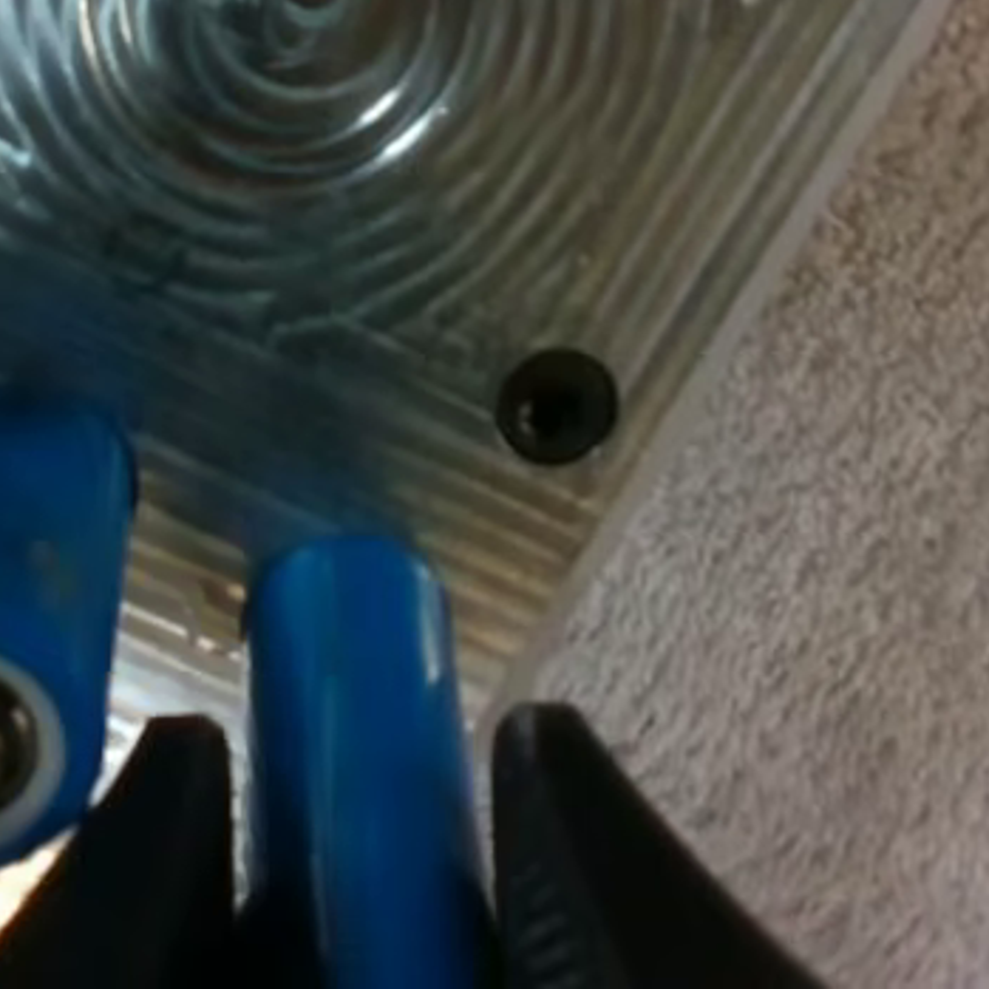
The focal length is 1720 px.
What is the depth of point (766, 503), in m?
0.21
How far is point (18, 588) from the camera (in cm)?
10.8
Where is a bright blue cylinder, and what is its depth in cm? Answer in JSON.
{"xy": [352, 678], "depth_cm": 12.4}
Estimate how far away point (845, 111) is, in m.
0.14
